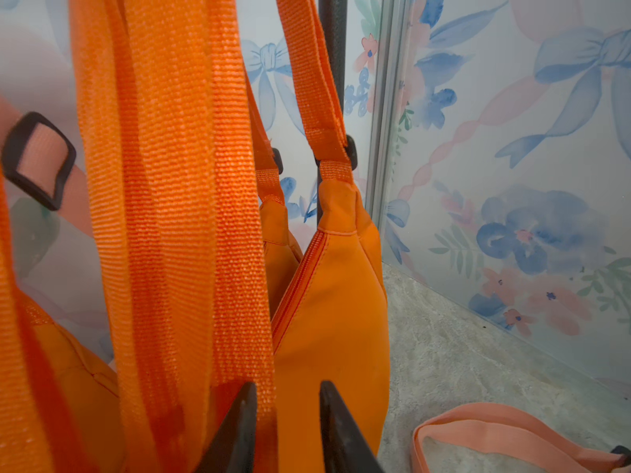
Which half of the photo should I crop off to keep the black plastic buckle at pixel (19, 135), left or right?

Right.

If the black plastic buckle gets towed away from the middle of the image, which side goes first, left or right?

Left.

